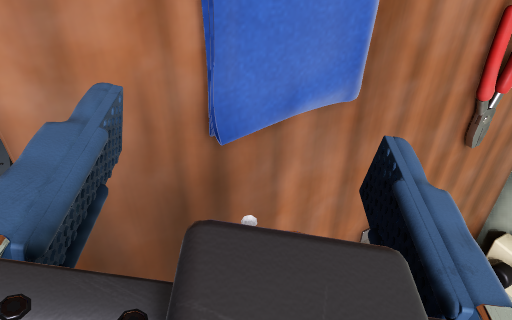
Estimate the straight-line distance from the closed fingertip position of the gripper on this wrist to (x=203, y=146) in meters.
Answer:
0.161

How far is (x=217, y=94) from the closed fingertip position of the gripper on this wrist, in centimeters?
13.4

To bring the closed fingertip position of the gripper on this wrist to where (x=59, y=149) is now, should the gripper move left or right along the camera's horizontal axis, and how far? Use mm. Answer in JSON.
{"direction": "left", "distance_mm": 49}

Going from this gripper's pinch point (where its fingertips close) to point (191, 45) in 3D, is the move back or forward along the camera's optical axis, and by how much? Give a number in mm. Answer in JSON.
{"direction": "forward", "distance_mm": 104}

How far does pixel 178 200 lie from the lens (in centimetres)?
33.3

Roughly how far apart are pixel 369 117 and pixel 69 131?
0.321 metres

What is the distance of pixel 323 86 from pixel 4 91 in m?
0.218

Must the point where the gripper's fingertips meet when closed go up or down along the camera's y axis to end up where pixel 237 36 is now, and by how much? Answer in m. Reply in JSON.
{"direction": "up", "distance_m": 0.073}

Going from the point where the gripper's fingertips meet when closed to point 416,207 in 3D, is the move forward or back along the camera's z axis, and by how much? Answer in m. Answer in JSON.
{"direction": "back", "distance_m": 0.035}

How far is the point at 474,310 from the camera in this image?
9.5 centimetres

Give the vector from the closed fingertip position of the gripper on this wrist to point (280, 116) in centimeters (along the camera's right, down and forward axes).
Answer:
(2.1, -2.7, 16.8)

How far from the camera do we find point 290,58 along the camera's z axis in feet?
0.990

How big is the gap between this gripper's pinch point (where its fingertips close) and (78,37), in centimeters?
13.2

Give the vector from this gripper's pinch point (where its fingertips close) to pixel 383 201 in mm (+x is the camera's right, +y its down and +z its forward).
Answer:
(46, 21, -12)

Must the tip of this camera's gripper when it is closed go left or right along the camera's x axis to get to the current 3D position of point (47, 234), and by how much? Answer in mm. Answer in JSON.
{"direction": "left", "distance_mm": 43}

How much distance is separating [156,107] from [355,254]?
0.238 m

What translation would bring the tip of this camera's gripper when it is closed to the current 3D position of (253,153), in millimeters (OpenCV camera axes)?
(0, 1, 187)

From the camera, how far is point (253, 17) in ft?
0.880

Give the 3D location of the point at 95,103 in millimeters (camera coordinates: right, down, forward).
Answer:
(-50, -18, 131)

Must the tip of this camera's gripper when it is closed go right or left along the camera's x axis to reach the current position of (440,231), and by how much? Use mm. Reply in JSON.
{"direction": "right", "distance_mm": 53}
